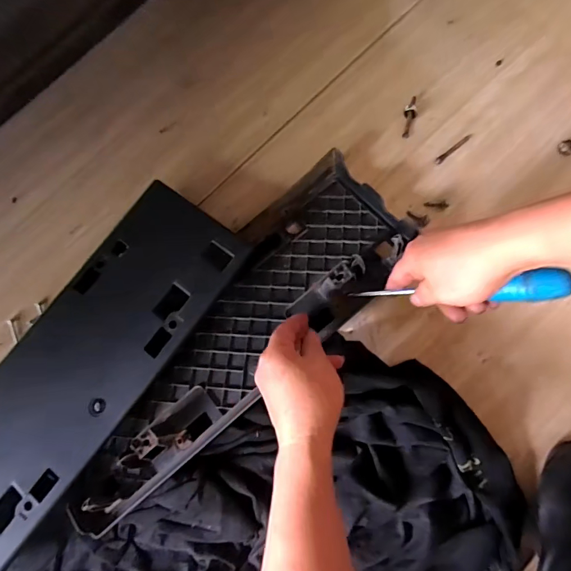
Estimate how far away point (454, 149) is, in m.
0.518
